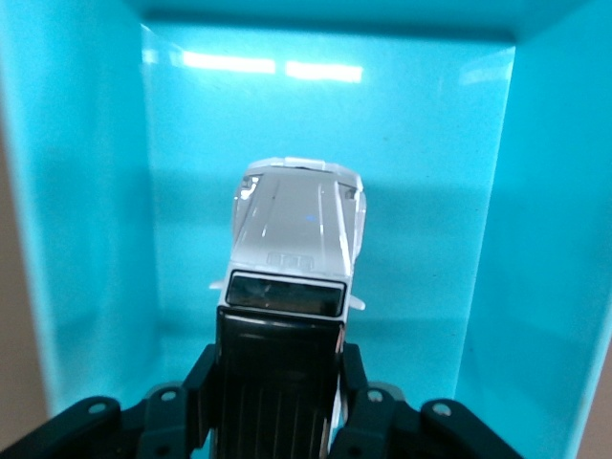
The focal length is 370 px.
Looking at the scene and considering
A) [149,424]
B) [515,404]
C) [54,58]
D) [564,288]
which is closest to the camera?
[149,424]

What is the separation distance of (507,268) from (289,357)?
160mm

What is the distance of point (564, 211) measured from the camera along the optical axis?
6.99 inches

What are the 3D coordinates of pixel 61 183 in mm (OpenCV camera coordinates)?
(-103, -20, 154)

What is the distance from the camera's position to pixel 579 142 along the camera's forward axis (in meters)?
0.17

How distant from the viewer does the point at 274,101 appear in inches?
8.82

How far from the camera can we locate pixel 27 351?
0.27 m

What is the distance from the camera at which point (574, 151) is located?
0.17 m

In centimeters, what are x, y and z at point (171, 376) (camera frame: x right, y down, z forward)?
(-10.1, 10.7, 27.2)

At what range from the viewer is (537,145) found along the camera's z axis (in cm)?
19.8

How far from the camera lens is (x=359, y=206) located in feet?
0.50

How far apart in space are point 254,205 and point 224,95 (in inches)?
4.37

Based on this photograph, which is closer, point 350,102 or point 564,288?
point 564,288

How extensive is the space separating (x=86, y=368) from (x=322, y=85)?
0.20 meters

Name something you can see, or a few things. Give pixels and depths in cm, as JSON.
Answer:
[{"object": "bin floor", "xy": [421, 249], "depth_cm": 25.0}, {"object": "jeep", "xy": [297, 240], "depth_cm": 13.6}]

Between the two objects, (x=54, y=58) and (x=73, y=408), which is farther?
(x=54, y=58)

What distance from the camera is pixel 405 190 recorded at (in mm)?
240
